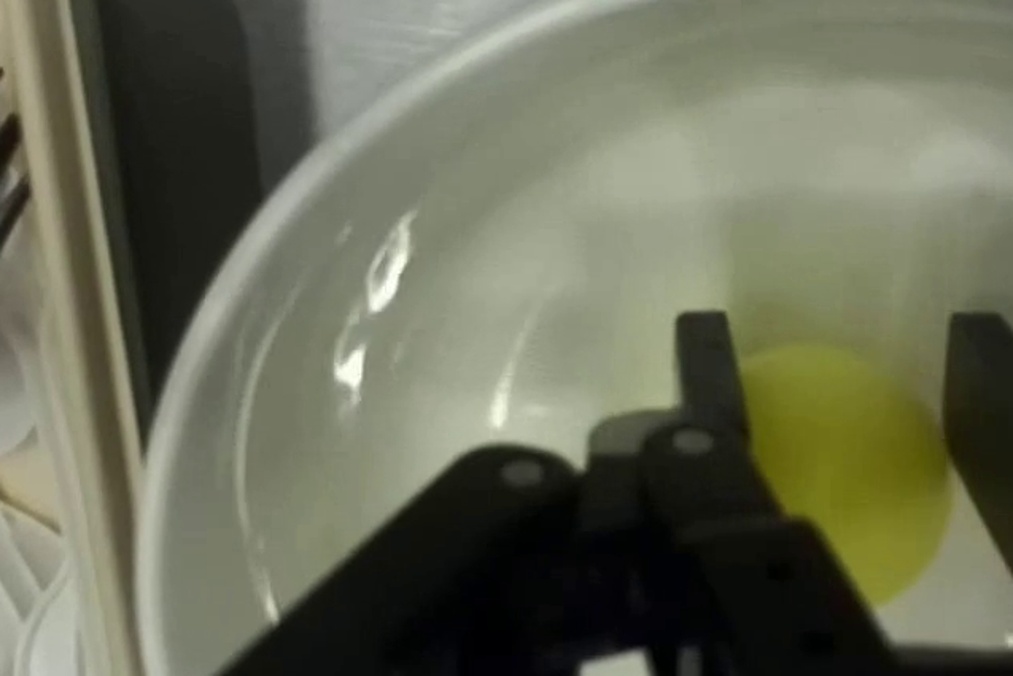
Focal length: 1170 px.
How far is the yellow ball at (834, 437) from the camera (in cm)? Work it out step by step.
Actual span ≈ 3.9 cm
Edges: (756, 353), (936, 547)
Apparent span = sqrt((936 - 756)^2 + (547 - 353)^2) = 265 px
Distance = focal length * actual span / apparent span = 1170 * 3.9 / 265 = 17.2 cm
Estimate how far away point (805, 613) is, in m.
0.092
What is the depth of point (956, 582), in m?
0.193
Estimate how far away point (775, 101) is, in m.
0.164
